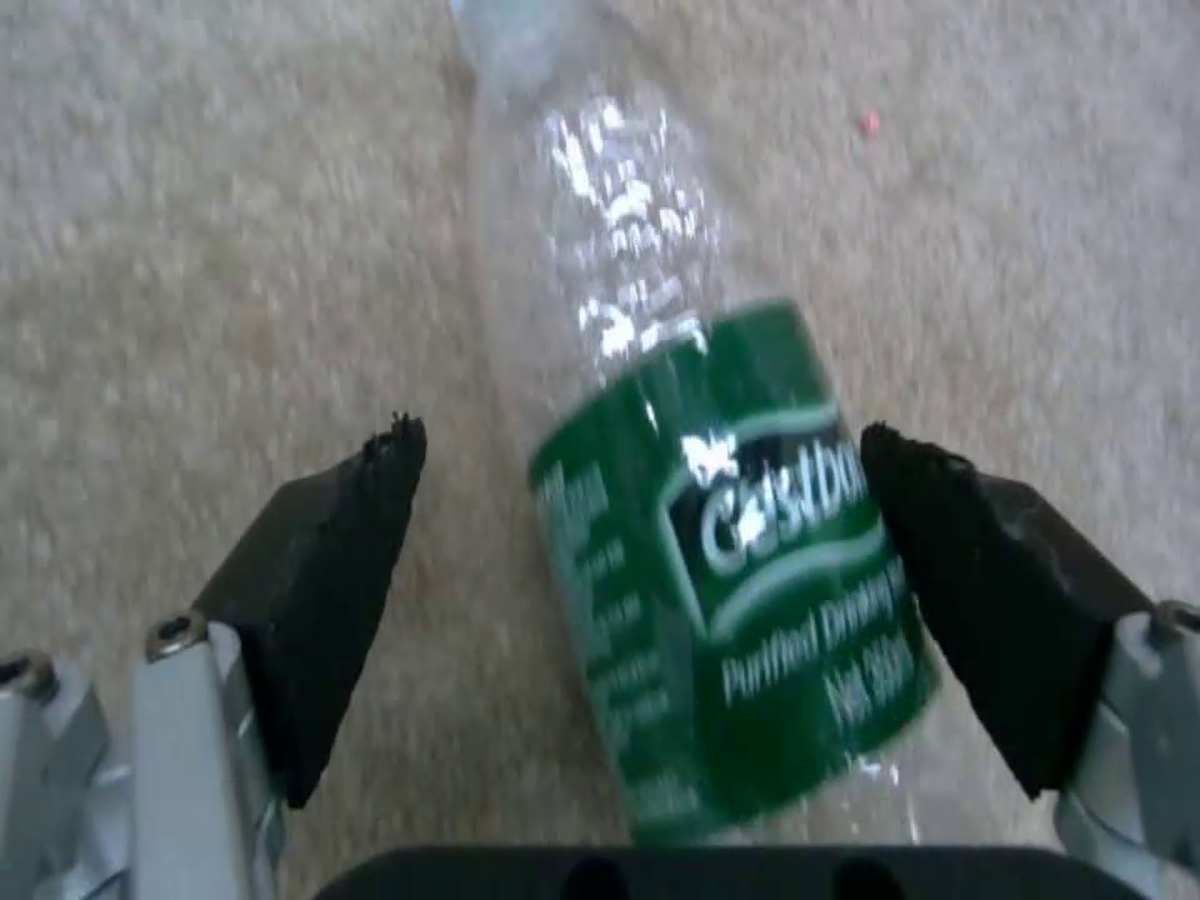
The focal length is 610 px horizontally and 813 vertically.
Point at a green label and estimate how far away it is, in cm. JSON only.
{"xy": [744, 616], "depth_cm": 9.6}
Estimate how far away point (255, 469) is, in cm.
12.7
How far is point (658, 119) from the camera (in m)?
0.125
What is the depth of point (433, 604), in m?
0.134
